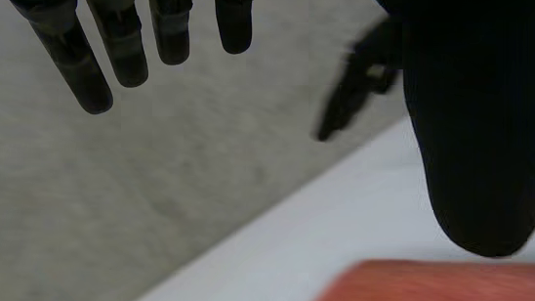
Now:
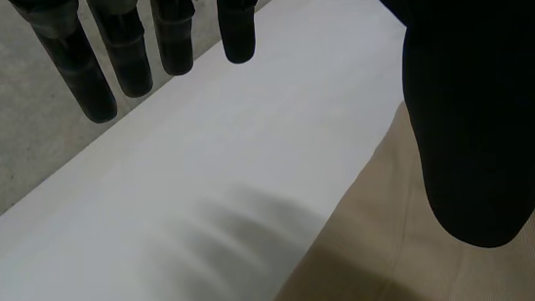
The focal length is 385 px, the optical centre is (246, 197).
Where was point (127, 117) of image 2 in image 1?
[179, 274]
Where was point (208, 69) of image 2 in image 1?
[260, 238]
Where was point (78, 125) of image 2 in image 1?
[133, 279]
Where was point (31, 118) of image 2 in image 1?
[93, 271]
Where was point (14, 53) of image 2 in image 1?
[91, 214]
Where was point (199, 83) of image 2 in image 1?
[249, 253]
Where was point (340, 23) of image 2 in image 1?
[386, 218]
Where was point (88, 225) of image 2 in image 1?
out of view
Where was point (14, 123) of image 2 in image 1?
[77, 275]
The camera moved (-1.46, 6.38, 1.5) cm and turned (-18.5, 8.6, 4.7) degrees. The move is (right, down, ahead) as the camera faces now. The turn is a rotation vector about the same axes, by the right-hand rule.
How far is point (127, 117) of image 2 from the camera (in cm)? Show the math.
In image 1: (179, 274)
Lens distortion: small
Corrected for the turn = (179, 274) rotated by (18.5, -8.6, -4.7) degrees = (120, 157)
Disparity in y = 157 − 117 = 40 px
Pixels from centre = 157 − 197 = -40 px
Depth = (focal length × move down − pixels from centre × move ahead) ÷ disparity = (385 × 6.38 − (-40) × 1.5) ÷ 40 = (2456.3 − (-60)) ÷ 40 = 2516.3 ÷ 40 = 62.9 cm
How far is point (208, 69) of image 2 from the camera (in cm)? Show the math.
In image 1: (260, 238)
Lens distortion: small
Corrected for the turn = (260, 238) rotated by (18.5, -8.6, -4.7) degrees = (199, 113)
Disparity in y = 113 − 69 = 44 px
Pixels from centre = 113 − 197 = -84 px
Depth = (focal length × move down − pixels from centre × move ahead) ÷ disparity = (385 × 6.38 − (-84) × 1.5) ÷ 44 = (2456.3 − (-126)) ÷ 44 = 2582.3 ÷ 44 = 58.7 cm
